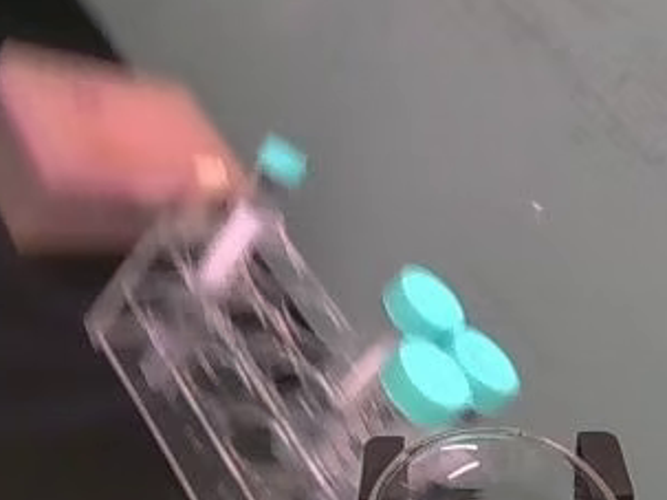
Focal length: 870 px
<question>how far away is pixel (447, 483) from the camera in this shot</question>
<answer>From the viewpoint of this photo, pixel (447, 483) is 15.4 centimeters away.</answer>
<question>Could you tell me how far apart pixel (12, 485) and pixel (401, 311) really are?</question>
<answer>Taking depth into account, pixel (12, 485) and pixel (401, 311) are 16.0 centimeters apart.</answer>
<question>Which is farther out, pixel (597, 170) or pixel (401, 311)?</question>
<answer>Seen from the camera, of pixel (597, 170) and pixel (401, 311) the further one is pixel (597, 170).</answer>
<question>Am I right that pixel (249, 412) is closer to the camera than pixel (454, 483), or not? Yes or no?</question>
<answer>no</answer>
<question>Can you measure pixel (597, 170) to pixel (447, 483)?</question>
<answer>In the real scene, pixel (597, 170) and pixel (447, 483) are separated by 58.2 centimeters, point to point.</answer>
